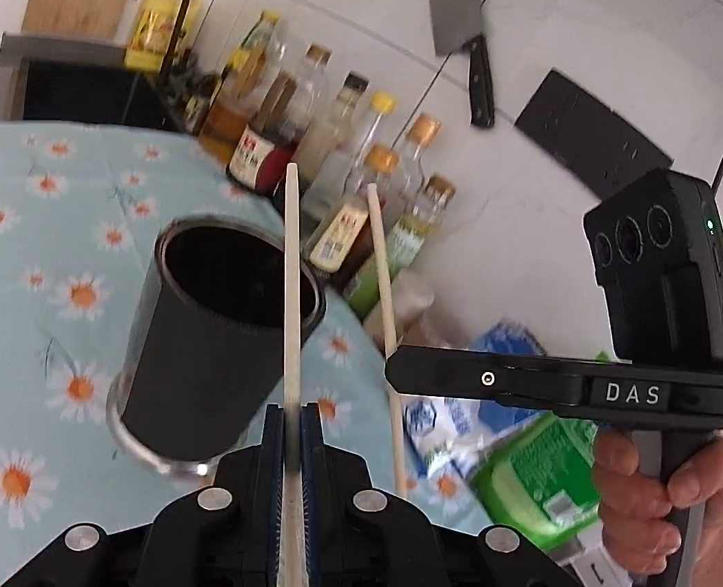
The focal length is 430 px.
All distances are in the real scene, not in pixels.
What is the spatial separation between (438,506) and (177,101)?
0.905 meters

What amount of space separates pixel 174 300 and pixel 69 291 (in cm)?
23.3

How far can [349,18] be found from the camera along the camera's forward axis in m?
0.613

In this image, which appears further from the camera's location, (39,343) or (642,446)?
(39,343)

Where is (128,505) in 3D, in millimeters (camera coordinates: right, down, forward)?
(-160, 151, 241)

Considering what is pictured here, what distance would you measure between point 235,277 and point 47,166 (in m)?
0.398

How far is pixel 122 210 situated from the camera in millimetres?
465

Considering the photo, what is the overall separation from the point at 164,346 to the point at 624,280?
9.69 inches

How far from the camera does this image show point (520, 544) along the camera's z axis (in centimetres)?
6.6

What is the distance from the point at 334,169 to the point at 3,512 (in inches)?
21.35

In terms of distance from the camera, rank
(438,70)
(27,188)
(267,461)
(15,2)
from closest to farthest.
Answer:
(267,461) → (27,188) → (438,70) → (15,2)

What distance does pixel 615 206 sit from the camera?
0.187 m

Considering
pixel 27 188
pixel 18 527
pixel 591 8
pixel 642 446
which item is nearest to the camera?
pixel 642 446

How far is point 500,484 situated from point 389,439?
143 millimetres

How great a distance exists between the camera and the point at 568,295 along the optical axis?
43.3cm

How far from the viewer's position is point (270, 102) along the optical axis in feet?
1.935

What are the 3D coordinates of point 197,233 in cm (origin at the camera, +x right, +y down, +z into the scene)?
(-10.4, -4.0, 25.7)

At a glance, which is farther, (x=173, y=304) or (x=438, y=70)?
(x=438, y=70)

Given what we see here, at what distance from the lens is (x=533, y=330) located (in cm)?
46.3

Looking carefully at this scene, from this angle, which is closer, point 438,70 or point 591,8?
point 591,8

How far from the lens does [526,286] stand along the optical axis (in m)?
0.467

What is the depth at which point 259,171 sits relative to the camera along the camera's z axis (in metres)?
0.634

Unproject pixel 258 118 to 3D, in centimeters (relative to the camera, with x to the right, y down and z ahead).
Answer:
(-15.0, -27.1, 60.5)
